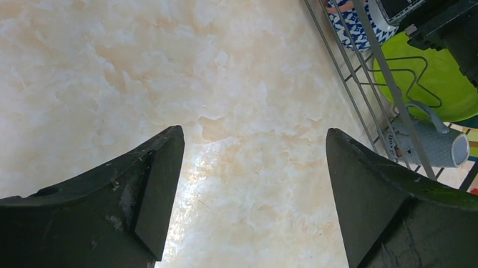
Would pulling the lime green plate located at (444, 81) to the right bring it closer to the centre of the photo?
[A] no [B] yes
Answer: [A]
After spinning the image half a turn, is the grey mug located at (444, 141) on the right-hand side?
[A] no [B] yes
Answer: [A]
